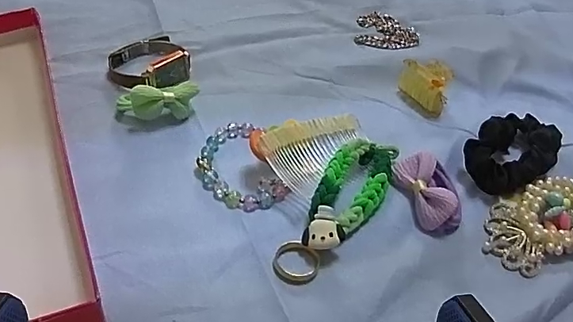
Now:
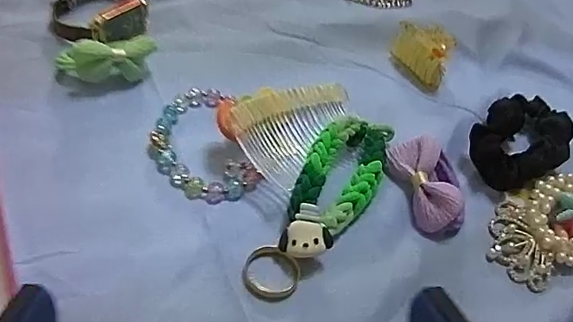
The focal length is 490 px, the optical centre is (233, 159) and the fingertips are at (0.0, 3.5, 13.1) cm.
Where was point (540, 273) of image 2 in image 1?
[531, 261]
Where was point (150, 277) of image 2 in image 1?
[198, 269]
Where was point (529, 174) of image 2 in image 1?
[520, 180]
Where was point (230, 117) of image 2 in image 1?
[260, 142]
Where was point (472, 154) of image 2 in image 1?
[468, 165]
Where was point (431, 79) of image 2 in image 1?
[433, 107]
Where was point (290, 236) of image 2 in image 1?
[310, 232]
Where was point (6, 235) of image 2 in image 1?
[85, 239]
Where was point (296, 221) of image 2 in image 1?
[315, 220]
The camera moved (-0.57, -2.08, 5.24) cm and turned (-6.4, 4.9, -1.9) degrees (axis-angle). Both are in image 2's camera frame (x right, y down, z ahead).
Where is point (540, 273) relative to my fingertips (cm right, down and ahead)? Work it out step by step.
Match in image 1: (531, 261)
Lens distortion: large, but it mostly cancels out here
Corrected for the turn = (531, 261) rotated by (6.4, -4.9, 1.9) degrees = (469, 210)
Shift in x = 469 − 540 = -71 px
Pixels from centre = 469 − 233 = 236 px
Depth = (focal length × move right − pixels from centre × move ahead) ÷ shift = (490 × (-0.57) − 236 × 5.24) ÷ (-71) = (-279.3 − 1236.64) ÷ (-71) = -1515.94 ÷ (-71) = 21.4 cm
Right of the camera ≈ 16.0 cm
Down from the camera ≈ 5.9 cm
From the fingertips = (right, down, depth) − fingertips = (16.0, 5.9, 21.4) − (0.0, 3.5, 13.1) = (16.0, 2.4, 8.3) cm
Between the fingers? no
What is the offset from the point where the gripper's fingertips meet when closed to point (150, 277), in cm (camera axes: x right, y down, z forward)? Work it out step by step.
Match in image 1: (198, 269)
Lens distortion: small
Corrected for the turn = (198, 269) rotated by (6.4, -4.9, 1.9) degrees = (154, 212)
Shift in y = 212 − 277 = -65 px
Pixels from centre = 212 − 159 = 53 px
Depth = (focal length × move down − pixels from centre × move ahead) ÷ shift = (490 × (-2.08) − 53 × 5.24) ÷ (-65) = (-1019.2 − 277.72) ÷ (-65) = -1296.92 ÷ (-65) = 20.0 cm
Right of the camera ≈ -3.5 cm
Down from the camera ≈ 5.0 cm
From the fingertips = (right, down, depth) − fingertips = (-3.5, 5.0, 20.0) − (0.0, 3.5, 13.1) = (-3.5, 1.5, 6.9) cm
Between the fingers? no
